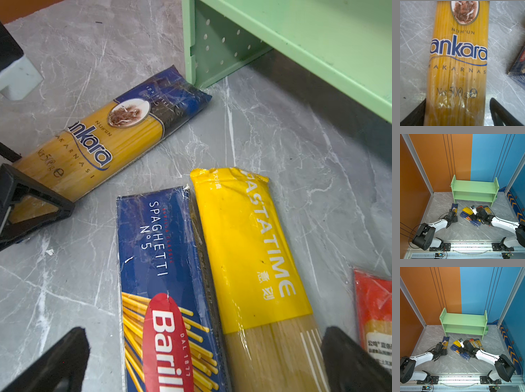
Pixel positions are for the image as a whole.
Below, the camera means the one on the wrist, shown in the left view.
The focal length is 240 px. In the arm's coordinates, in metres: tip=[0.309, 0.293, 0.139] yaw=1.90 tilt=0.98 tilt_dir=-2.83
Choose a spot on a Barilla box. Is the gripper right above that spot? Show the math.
Barilla box: at (164, 255)
Where the gripper would land: (202, 342)
Gap right in the picture ≈ -0.032 m
Gap up in the picture ≈ 0.061 m
Picture right, in the arm's axes = (cos(yaw), sin(yaw)) = (cos(1.90), sin(1.90)) = (-0.323, 0.946)
Picture up, in the arm's axes = (-sin(yaw), cos(yaw)) = (-0.946, -0.323)
Move = gap right · picture right + gap up · picture up = -0.032 · (-0.323, 0.946) + 0.061 · (-0.946, -0.323) = (-0.047, -0.050) m
New position = tip + move = (0.309, 0.293) + (-0.047, -0.050) = (0.262, 0.243) m
Distance to move = √((-0.047)² + (-0.050)²) = 0.069 m
Lined up (within 0.02 m)? 0.069 ≥ 0.02, so no
